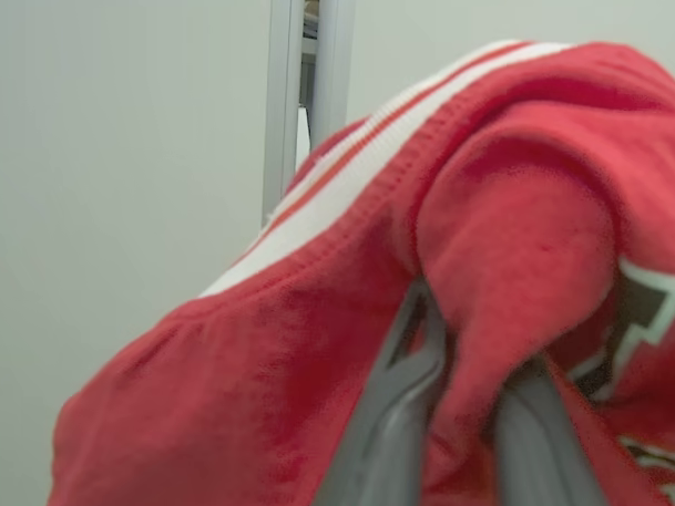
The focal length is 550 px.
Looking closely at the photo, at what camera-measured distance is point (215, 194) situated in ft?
1.936

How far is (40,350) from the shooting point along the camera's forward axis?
0.584m

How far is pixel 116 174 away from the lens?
0.564 m

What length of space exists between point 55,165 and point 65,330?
157 mm

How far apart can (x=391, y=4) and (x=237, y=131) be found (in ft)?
0.693

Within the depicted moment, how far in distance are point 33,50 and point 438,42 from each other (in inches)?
14.99

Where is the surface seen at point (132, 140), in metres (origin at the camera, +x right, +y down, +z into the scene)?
(-0.186, -0.105, 0.560)

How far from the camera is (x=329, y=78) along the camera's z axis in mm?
591

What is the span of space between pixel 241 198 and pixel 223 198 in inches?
0.67

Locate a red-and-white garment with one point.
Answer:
(539,196)

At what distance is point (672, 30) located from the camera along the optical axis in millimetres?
676

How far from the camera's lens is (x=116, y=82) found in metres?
0.546

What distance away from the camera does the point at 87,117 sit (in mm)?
547

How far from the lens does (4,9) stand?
51.3 centimetres

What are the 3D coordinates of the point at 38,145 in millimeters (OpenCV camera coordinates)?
(-258, -95, 543)

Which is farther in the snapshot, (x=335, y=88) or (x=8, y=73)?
(x=335, y=88)

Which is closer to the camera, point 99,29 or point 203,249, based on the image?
point 99,29
